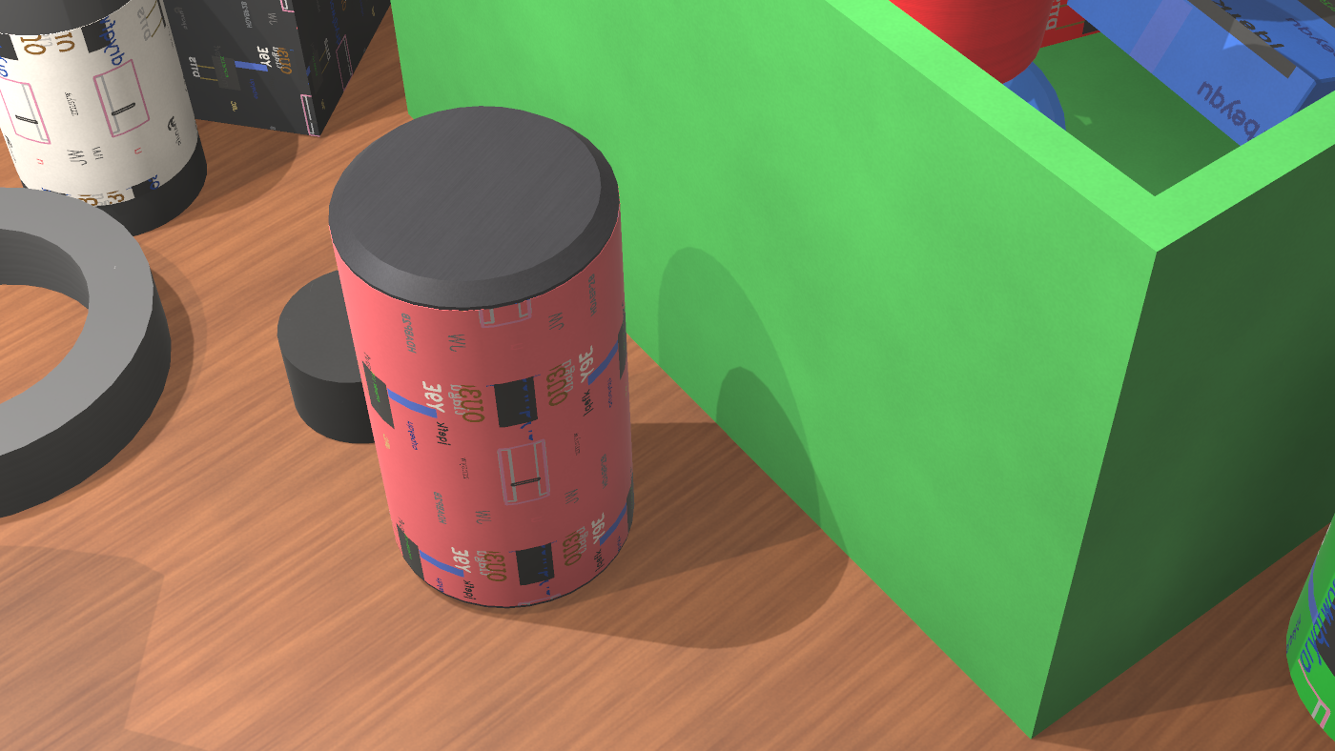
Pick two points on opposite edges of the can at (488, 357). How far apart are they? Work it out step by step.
Physical size ≈ 6.4 cm
Endpoints: (363, 384), (626, 328)
Size in pixels = √((626 − 363)² + (384 − 328)²) = 269 px
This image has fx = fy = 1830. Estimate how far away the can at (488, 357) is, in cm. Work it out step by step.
Depth = focal length × physical size / size in pixels = 1830 × 6.4 / 269 = 43.5 cm
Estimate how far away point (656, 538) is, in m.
0.499
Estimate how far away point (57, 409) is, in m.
0.501
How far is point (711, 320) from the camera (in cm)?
49.6
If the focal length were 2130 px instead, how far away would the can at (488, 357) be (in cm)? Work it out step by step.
Depth = focal length × physical size / size in pixels = 2130 × 6.4 / 269 = 50.7 cm
